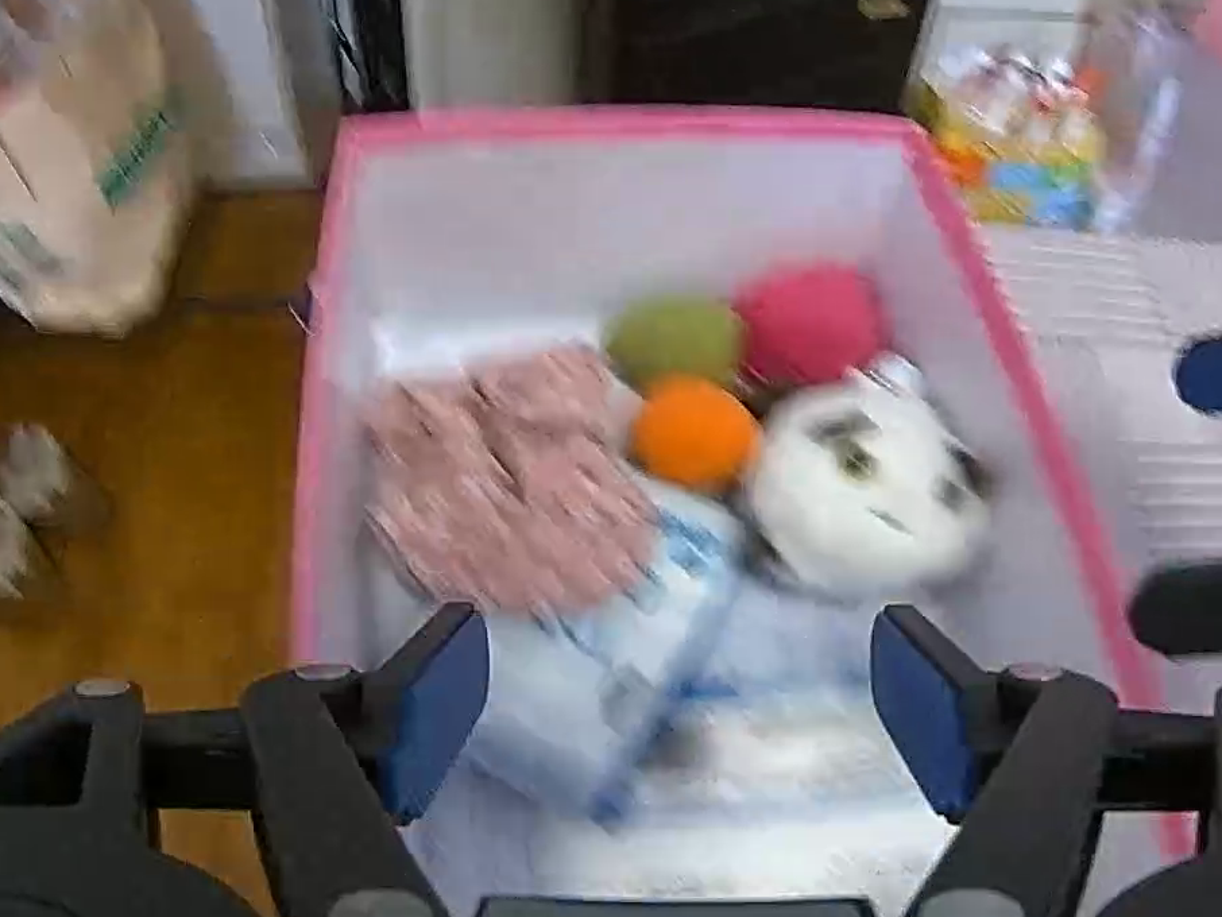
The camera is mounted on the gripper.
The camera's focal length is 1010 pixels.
To slide the white-and-black plush away from the centre of the photo, which side of it should I push, right or left?
Answer:
left
To spot the pink-rimmed white box at [340, 259] near the end of an edge-to-edge sweep of the photo, should the sweep begin at the right or left edge?
Answer:
right
